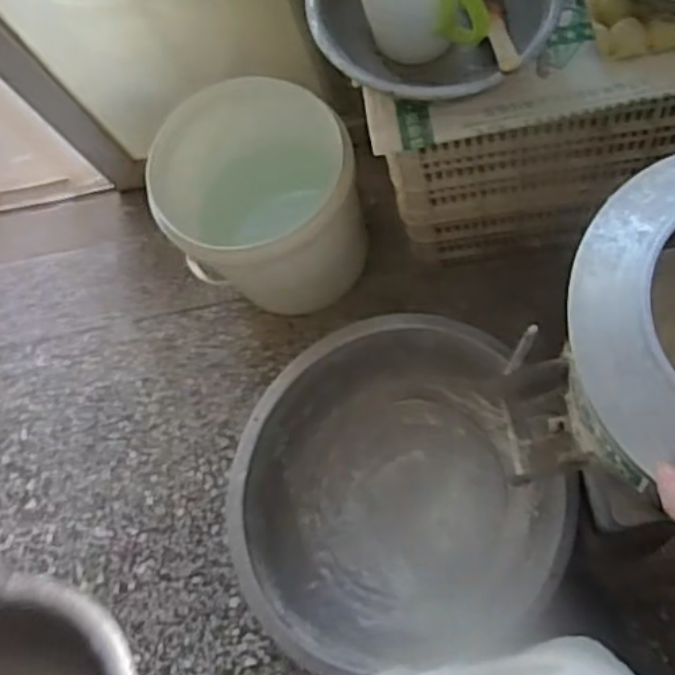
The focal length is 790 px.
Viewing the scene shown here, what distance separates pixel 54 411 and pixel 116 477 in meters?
0.183

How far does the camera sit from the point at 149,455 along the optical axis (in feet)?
5.098

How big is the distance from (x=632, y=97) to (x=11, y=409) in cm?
127.2

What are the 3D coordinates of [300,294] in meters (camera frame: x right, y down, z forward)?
(-0.053, -0.083, 1.407)

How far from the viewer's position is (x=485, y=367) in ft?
4.536

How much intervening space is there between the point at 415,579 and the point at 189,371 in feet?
1.816

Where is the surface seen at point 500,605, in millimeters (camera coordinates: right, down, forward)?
(267, 407, 1306)

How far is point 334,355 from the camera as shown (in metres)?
1.437

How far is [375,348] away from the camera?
4.693ft

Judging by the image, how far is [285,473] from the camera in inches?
57.76

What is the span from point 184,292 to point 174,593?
1.750ft

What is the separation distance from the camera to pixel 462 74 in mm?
962

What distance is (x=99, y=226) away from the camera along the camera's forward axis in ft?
5.691

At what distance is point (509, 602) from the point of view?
4.262 ft

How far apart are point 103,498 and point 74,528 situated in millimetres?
63

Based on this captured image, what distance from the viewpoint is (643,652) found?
130.3 cm

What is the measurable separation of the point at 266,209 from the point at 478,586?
0.736 metres

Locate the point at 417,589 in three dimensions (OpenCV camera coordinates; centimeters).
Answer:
(14.8, 40.3, 140.3)
